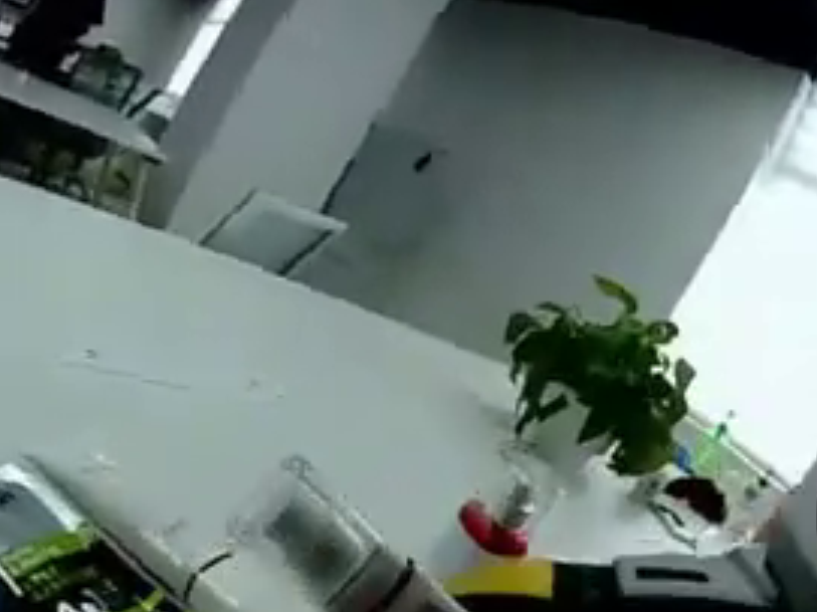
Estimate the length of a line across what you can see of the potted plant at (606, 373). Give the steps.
Real size ≈ 36.6 cm
Opposite edges: (508, 336), (686, 403)
Size in the image = √((686 − 508)² + (403 − 336)²) = 190 px
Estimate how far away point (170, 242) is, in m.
1.040
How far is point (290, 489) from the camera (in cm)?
16.1
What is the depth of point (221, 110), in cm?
256.9
